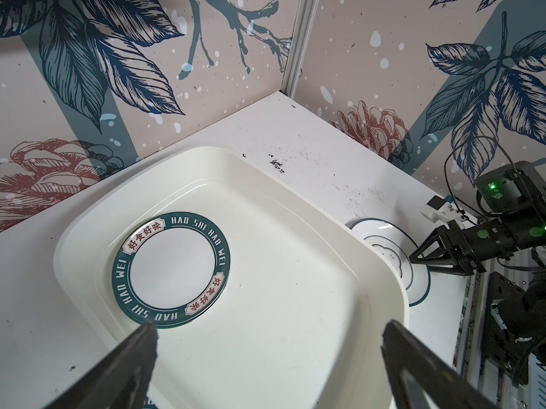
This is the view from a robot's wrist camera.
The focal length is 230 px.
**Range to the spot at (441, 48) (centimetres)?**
approximately 53.2 centimetres

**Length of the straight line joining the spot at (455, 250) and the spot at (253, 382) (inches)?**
approximately 16.0 inches

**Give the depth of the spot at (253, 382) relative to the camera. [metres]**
approximately 0.333 metres

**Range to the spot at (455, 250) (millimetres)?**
approximately 429 millimetres

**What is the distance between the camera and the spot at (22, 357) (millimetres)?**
approximately 298 millimetres

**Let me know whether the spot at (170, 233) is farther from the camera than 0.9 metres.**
no

